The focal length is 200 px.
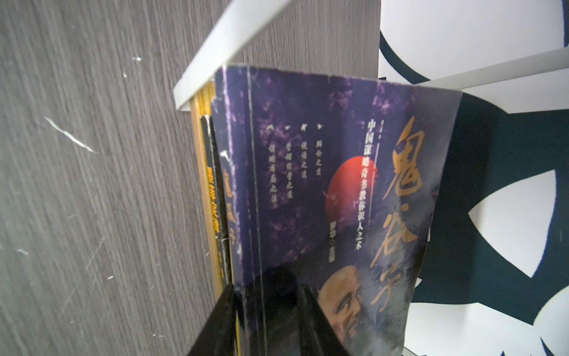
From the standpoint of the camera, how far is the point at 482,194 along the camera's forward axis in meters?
0.254

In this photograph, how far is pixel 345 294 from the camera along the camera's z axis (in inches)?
4.14

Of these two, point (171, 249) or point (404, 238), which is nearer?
point (404, 238)

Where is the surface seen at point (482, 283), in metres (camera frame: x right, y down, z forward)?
(0.283, 0.130, 0.269)

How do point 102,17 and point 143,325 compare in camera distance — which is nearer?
point 102,17

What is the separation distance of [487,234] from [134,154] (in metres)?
0.396

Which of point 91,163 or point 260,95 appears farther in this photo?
point 91,163

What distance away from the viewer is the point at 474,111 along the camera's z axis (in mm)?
247

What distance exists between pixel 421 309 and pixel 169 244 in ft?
1.324

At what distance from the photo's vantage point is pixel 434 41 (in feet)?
0.857

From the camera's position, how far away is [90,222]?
0.119 meters

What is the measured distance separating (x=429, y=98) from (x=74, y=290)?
228 mm

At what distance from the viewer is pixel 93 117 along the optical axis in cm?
11.5

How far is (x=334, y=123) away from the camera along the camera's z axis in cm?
7.8

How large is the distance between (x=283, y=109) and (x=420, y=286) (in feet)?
1.301

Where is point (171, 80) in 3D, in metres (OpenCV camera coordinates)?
(-0.069, -0.063, 0.135)

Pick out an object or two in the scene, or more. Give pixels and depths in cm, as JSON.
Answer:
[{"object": "dark purple paperback", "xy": [323, 200], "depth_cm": 8.3}]

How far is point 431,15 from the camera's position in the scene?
0.258m
